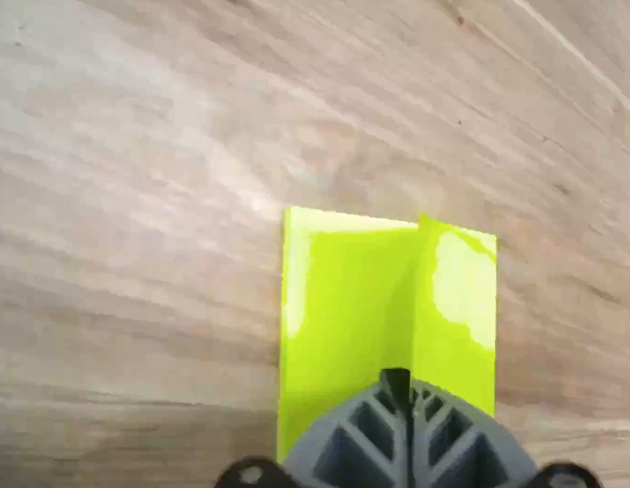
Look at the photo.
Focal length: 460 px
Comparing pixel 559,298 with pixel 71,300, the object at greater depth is pixel 559,298.
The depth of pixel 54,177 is 3.9 inches.
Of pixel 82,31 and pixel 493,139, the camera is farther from pixel 493,139.
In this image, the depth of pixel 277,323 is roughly 4.7 inches.
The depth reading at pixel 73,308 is 3.9 inches.
